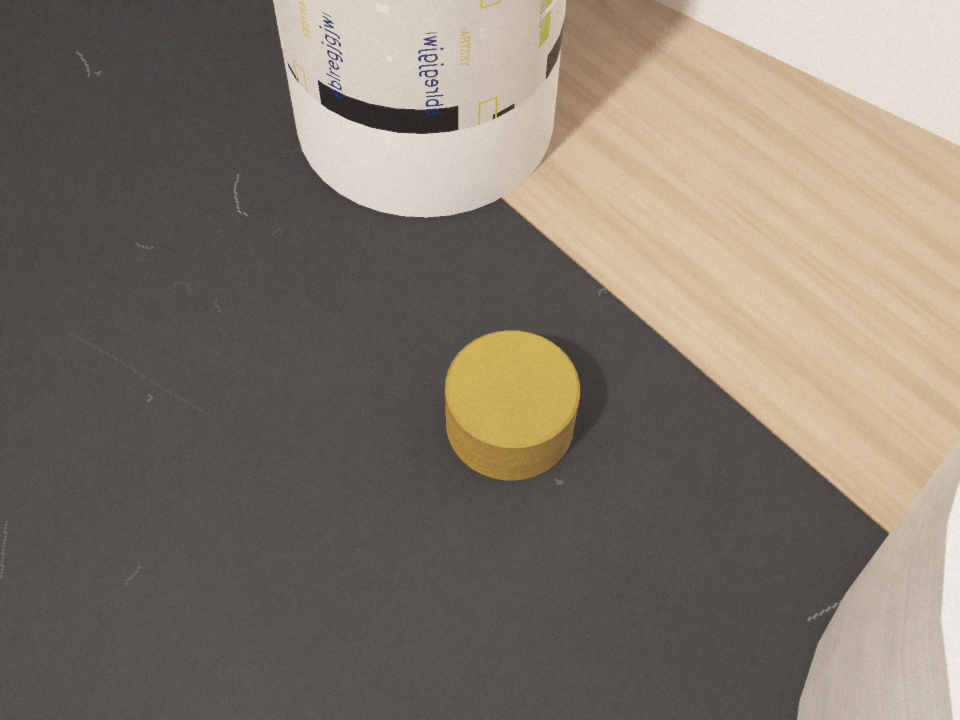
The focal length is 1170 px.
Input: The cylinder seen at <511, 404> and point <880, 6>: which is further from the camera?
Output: point <880, 6>
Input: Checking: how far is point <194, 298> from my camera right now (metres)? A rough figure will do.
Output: 0.36
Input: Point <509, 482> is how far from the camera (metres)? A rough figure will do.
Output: 0.33
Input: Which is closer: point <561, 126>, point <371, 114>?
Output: point <371, 114>
